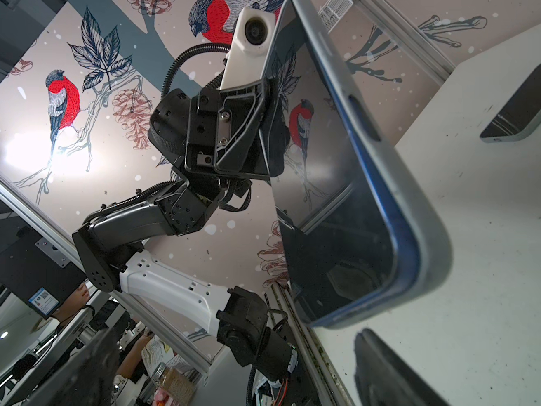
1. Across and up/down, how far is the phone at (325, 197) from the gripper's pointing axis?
Right by 36 millimeters, then up by 35 millimeters.
